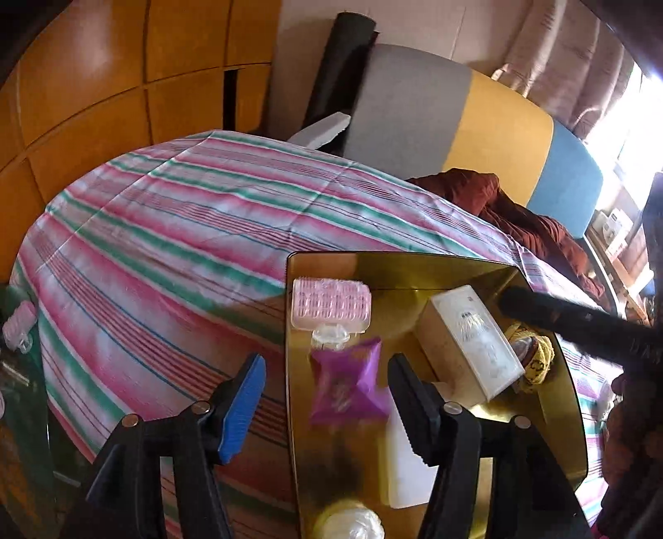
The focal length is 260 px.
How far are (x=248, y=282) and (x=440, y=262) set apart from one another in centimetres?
19.5

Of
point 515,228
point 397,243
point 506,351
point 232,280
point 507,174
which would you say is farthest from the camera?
point 507,174

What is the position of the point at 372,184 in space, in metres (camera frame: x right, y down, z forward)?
(0.079, -0.179, 0.402)

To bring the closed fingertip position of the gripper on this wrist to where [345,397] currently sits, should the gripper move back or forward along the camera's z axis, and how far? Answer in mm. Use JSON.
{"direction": "forward", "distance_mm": 33}

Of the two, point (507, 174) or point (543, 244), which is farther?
point (507, 174)

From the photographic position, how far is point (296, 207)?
332 mm

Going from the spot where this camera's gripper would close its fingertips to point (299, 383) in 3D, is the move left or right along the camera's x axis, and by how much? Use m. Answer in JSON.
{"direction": "left", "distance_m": 0.021}

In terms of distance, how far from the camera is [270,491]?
0.445 feet

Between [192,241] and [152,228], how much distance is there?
2.95 inches

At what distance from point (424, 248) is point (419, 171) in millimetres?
673

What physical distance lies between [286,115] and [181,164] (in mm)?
946

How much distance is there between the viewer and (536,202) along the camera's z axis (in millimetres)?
702

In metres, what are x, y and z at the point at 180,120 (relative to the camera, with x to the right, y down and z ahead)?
(-0.485, -0.567, 0.606)

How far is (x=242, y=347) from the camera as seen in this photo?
20.4 centimetres

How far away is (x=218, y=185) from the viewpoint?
13.76 inches

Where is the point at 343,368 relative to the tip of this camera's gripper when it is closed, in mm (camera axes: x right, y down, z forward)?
(13, 20, 43)

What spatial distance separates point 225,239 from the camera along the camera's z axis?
280mm

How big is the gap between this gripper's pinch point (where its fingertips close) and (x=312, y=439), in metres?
0.084

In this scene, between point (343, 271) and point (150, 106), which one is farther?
point (150, 106)

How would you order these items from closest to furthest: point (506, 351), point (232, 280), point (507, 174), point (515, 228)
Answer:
point (506, 351) < point (232, 280) < point (515, 228) < point (507, 174)

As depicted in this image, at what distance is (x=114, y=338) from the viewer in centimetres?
18.0

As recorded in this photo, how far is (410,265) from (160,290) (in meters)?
0.254

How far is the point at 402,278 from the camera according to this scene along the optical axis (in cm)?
25.2

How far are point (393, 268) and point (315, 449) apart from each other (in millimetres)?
174

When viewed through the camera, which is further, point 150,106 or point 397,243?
point 150,106

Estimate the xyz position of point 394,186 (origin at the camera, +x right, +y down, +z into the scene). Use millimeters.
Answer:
(120, -182, 412)

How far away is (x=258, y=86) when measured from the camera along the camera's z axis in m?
0.869
